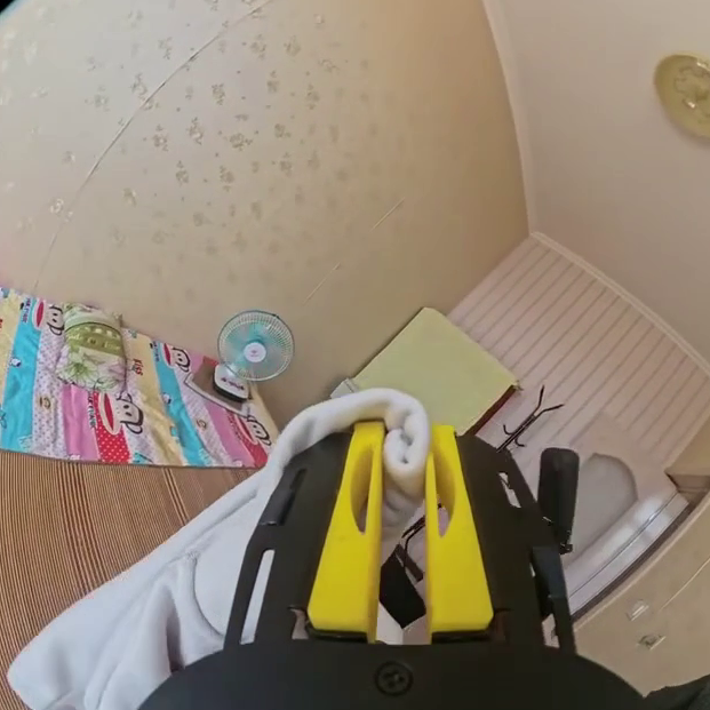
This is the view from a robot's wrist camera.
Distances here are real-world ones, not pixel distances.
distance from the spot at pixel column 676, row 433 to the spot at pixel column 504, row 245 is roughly 88.6 in
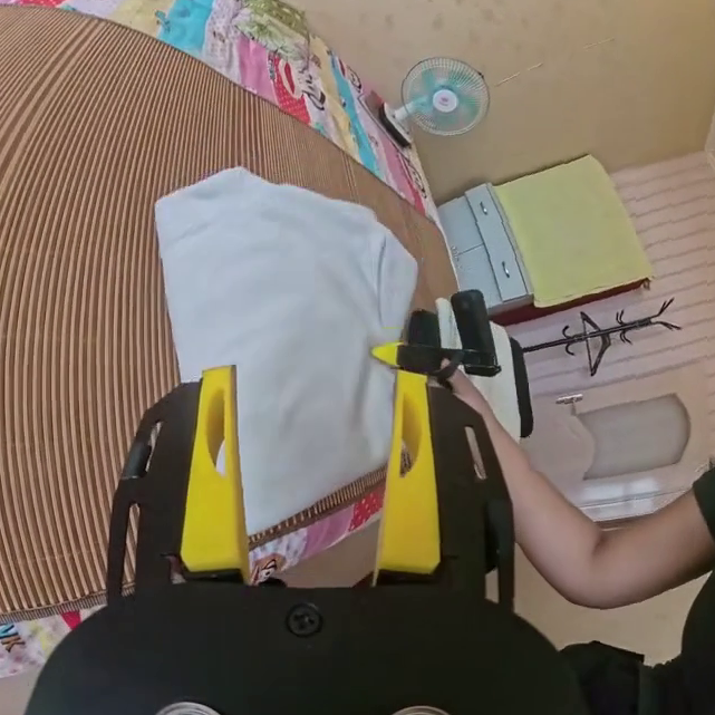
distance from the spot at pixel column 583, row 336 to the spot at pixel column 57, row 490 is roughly 110.9 in
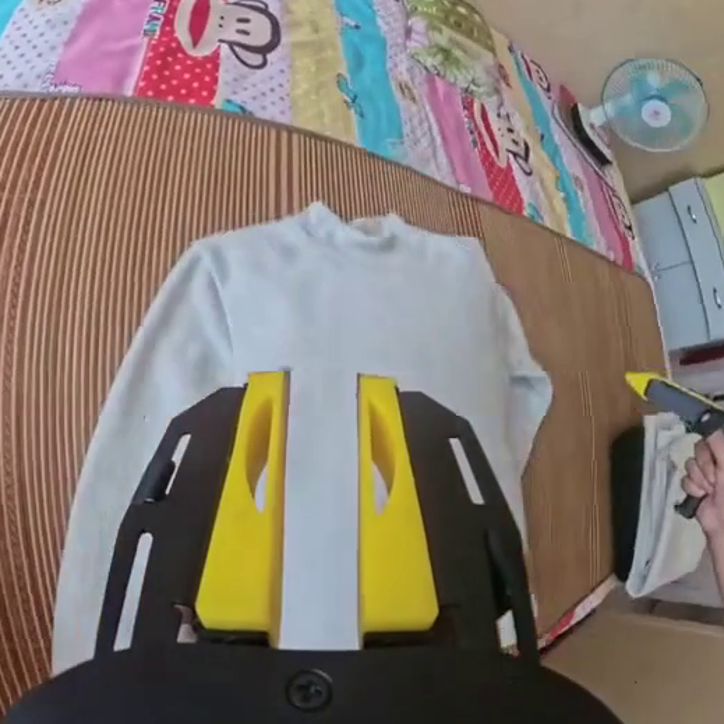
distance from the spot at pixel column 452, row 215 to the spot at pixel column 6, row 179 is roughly 25.7 in
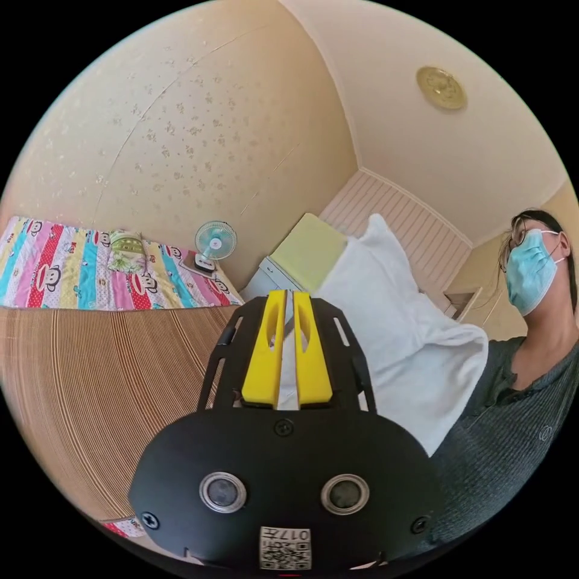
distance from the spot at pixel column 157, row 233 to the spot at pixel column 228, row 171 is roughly 32.4 in
